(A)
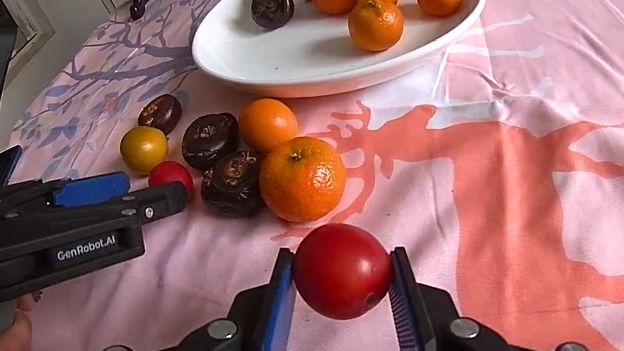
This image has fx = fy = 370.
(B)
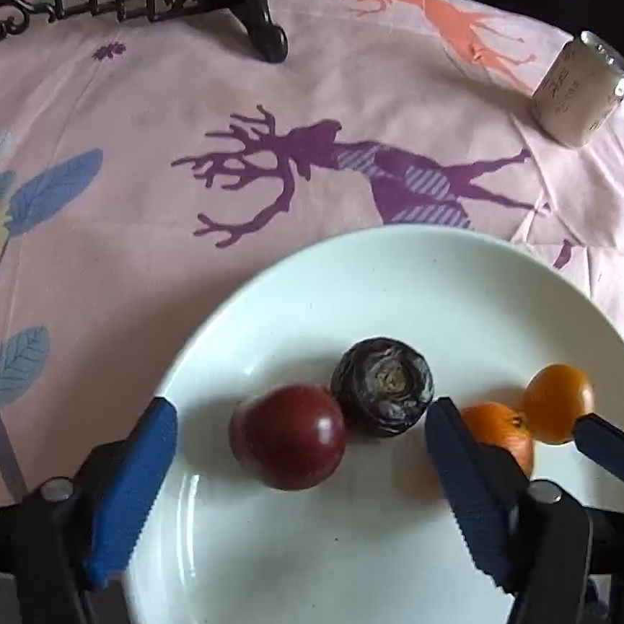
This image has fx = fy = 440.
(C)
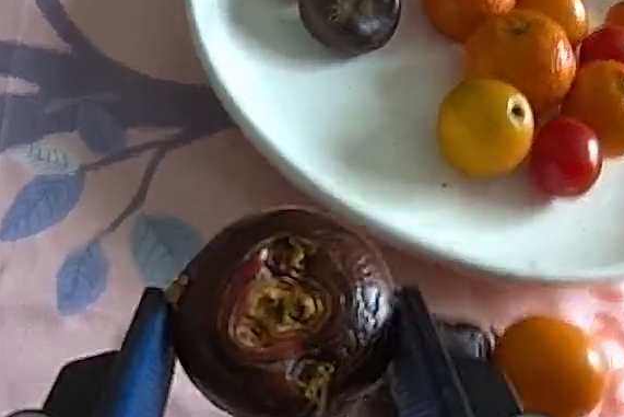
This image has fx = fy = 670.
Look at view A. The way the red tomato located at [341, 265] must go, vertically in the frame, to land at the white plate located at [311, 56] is up.
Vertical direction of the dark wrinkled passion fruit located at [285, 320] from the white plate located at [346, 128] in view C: down
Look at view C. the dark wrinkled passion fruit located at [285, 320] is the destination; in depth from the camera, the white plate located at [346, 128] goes closer
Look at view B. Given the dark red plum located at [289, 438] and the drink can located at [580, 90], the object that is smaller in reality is the dark red plum.
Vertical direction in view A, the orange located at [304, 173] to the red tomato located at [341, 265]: down.
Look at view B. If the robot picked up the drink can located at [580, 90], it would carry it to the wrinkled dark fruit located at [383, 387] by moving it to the left in the frame.
